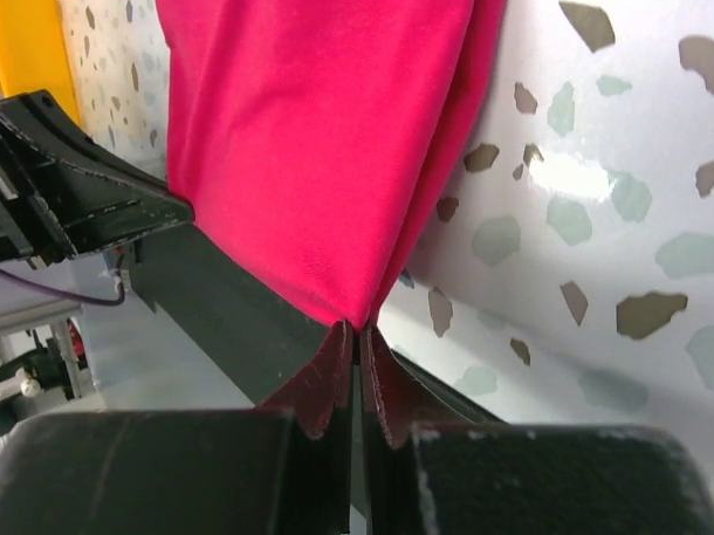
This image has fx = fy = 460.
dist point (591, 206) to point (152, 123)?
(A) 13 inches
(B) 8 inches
A

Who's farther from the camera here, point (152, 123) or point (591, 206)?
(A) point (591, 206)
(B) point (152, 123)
B

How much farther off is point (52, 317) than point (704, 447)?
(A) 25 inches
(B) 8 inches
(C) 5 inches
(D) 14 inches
A

